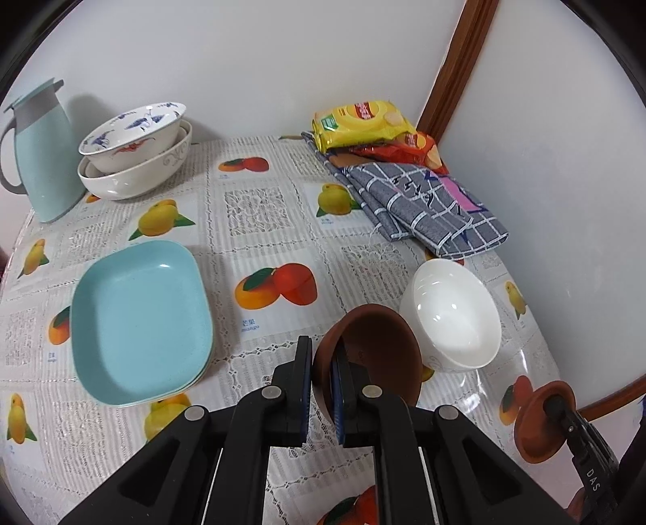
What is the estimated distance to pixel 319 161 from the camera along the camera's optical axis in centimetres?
41.7

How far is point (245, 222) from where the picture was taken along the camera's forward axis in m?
0.293

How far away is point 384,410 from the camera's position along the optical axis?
66mm

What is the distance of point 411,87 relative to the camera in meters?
0.451

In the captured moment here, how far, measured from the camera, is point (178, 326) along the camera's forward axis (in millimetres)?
195

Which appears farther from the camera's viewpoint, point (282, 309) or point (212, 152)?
point (212, 152)

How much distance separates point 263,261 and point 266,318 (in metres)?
0.067

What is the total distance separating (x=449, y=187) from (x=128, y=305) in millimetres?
507

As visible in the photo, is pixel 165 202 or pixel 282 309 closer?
pixel 282 309

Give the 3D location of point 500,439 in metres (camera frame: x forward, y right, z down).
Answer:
(0.194, 0.222, 0.194)

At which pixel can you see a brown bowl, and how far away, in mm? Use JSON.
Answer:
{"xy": [375, 347], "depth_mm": 136}

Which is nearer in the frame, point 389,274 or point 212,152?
point 389,274

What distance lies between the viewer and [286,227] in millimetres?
303

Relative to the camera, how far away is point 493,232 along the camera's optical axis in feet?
1.158

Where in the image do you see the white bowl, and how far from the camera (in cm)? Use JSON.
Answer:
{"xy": [451, 315], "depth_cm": 26.4}

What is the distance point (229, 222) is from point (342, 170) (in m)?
0.216

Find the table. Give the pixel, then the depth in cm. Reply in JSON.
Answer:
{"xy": [258, 225], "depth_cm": 29.4}

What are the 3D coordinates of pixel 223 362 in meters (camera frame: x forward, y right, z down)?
(0.199, -0.083, 0.071)

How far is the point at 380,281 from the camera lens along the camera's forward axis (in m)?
0.288

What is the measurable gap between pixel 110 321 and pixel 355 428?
238 millimetres
